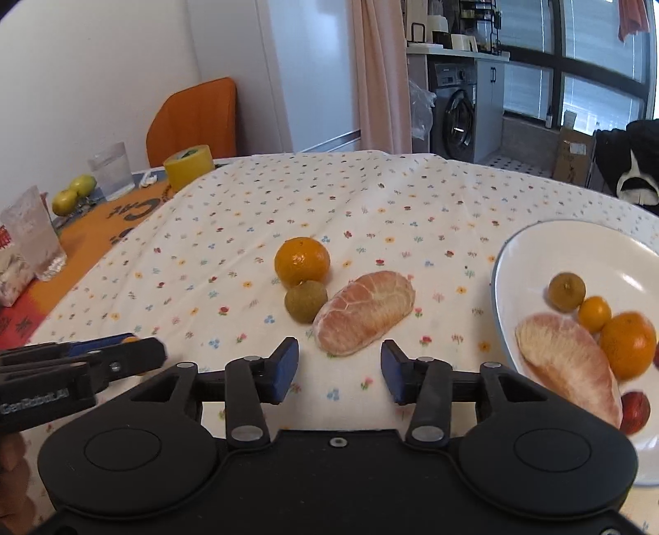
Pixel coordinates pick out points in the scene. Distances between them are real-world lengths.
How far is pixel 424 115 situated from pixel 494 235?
4.021 feet

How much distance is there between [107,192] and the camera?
464mm

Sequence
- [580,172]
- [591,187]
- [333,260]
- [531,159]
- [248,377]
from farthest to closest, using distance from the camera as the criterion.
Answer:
[531,159], [580,172], [591,187], [333,260], [248,377]

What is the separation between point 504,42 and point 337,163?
2.551 meters

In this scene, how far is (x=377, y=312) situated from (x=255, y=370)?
3.55 inches

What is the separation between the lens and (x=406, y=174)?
0.352 m

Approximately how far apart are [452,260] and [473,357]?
0.089 m

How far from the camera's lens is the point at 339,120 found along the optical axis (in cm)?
98.0

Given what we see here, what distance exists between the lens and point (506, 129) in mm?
2093

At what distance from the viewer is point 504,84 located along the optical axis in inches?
73.35

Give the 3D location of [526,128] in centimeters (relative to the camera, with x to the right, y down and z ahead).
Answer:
(153.4, -117.6, 196.3)

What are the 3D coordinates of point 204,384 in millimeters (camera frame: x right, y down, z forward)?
(-42, 35, 85)

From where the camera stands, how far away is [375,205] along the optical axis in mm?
299

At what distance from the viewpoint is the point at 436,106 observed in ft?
4.340

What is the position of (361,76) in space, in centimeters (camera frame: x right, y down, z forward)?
(8.2, -69.4, 93.1)

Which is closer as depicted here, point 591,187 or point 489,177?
point 489,177

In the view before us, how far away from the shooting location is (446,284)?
20.9 cm

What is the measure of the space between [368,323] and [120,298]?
20.9 cm

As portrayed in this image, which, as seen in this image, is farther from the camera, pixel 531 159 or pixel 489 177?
pixel 531 159

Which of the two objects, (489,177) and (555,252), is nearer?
(555,252)

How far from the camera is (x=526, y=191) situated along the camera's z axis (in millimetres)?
307

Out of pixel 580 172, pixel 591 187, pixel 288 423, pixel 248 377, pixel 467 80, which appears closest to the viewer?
pixel 248 377

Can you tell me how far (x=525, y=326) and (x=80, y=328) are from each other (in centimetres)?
34.9
